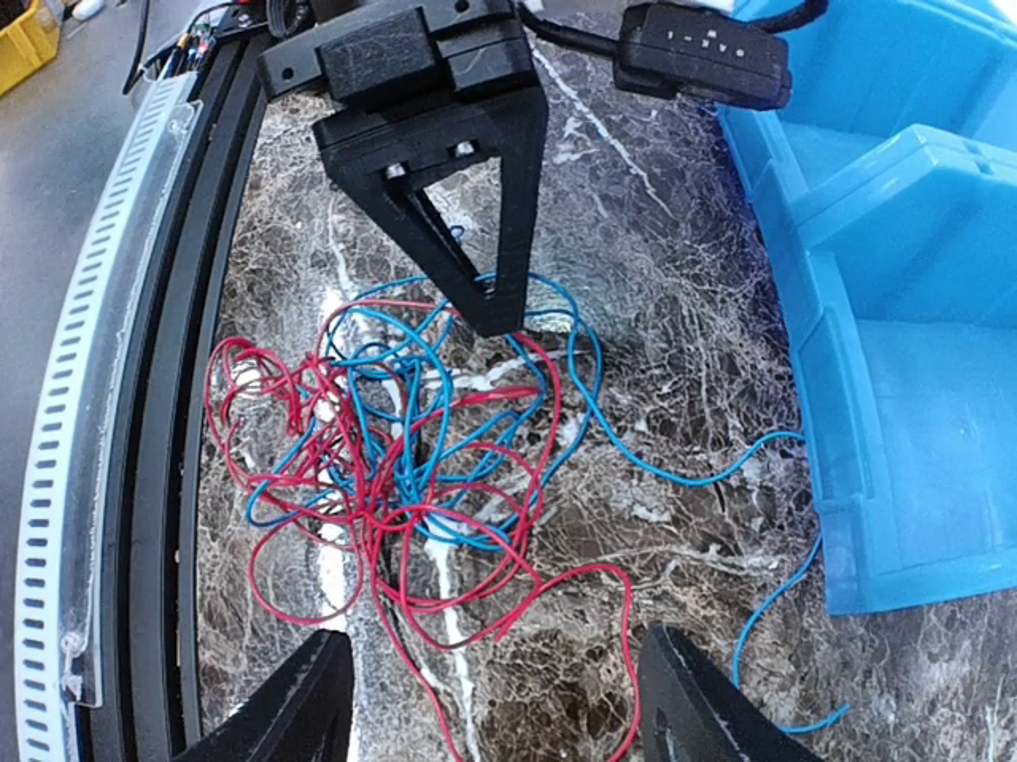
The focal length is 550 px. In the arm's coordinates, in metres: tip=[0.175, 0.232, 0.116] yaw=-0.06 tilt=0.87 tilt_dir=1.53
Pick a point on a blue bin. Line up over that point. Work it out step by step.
Blue bin: at (881, 181)
Spot straight below the gripper: (503, 636)
Error right in the image ≈ 0.147 m
Error up in the image ≈ 0.142 m
Image right, in the arm's axes = (cos(yaw), sin(yaw)) = (cos(-0.06), sin(-0.06)) = (0.998, -0.060)
Image up, in the arm's axes = (-sin(yaw), cos(yaw)) = (0.060, 0.998)
Move = error right * image right + error up * image up = 0.147 * (0.998, -0.060) + 0.142 * (0.060, 0.998) = (0.155, 0.133) m
Goal = tip + move = (0.175, 0.232) + (0.155, 0.133) = (0.330, 0.365) m
Length of the move = sqrt(0.155^2 + 0.133^2) = 0.204 m
Lined up before moving (within 0.02 m)? 0.204 >= 0.02, so no
